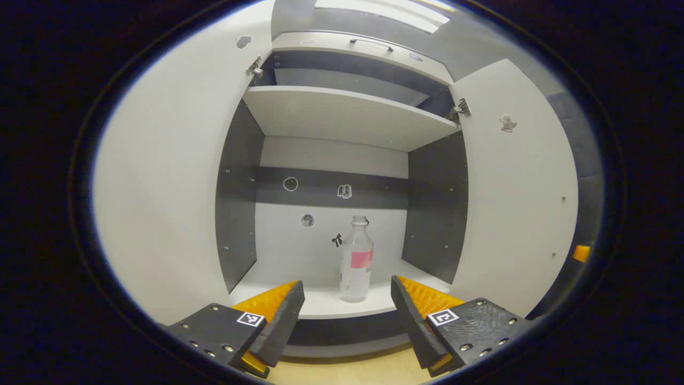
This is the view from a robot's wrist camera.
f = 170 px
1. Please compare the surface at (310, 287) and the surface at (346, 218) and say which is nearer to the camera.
The surface at (310, 287)
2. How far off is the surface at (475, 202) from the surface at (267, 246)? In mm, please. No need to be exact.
581 millimeters
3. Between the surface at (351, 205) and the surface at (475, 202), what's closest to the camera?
The surface at (475, 202)
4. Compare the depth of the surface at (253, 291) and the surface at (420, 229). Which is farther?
The surface at (420, 229)
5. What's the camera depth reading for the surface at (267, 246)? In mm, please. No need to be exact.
477 millimeters
